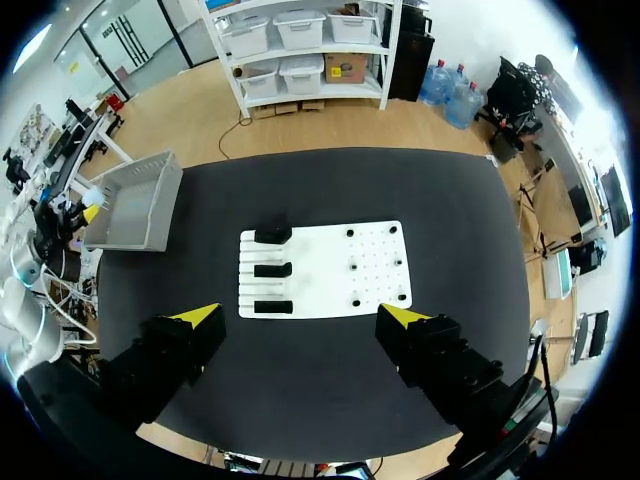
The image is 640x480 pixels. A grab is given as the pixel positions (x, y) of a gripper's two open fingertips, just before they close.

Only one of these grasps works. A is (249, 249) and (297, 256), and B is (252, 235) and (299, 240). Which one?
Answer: B

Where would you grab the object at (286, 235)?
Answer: [[275, 226], [275, 251]]

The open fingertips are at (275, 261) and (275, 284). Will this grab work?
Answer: Yes

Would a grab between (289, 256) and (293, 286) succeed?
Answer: Yes

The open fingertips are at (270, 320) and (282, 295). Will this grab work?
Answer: Yes

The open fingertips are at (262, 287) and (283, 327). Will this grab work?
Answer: Yes

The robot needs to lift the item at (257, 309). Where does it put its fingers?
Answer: [[275, 295], [276, 318]]

